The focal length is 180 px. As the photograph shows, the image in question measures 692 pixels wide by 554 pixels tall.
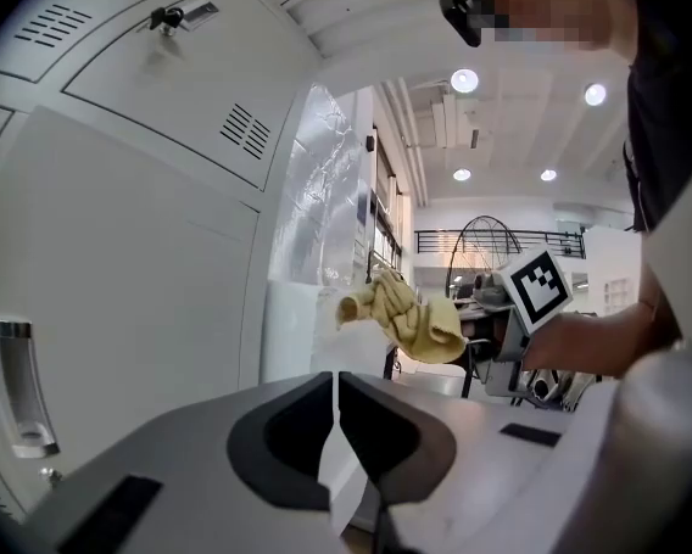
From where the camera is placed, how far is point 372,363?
508mm

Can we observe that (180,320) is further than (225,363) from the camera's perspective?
No

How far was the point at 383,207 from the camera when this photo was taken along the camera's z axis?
10.803 feet

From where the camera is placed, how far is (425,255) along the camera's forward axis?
560.0cm

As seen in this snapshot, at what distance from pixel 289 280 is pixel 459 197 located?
22.195 feet

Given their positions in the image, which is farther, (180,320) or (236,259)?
(236,259)

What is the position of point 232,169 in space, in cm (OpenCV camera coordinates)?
(-13.4, -13.1, 18.1)

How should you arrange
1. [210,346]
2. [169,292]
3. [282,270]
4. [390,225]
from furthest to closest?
[390,225], [282,270], [210,346], [169,292]

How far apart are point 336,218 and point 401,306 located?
441 millimetres

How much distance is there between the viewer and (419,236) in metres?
5.80

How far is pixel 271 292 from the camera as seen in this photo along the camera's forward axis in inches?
10.67

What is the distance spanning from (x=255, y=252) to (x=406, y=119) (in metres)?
4.53

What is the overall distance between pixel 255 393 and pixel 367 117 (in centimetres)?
279.5

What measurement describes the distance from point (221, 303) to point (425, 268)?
593.6 cm

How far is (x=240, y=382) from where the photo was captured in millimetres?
191

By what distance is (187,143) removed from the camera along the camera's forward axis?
0.417 feet

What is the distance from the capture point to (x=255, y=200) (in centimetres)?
21.6

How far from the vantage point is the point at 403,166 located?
13.954ft

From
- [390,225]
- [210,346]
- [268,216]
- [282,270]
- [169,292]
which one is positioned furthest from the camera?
[390,225]

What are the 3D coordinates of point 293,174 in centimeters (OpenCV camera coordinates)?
(-11.8, -23.5, 38.0)

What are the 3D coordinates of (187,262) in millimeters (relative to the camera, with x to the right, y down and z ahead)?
(-153, -16, 142)

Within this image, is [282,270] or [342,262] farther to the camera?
[342,262]

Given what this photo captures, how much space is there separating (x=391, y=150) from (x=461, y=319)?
15.793 feet
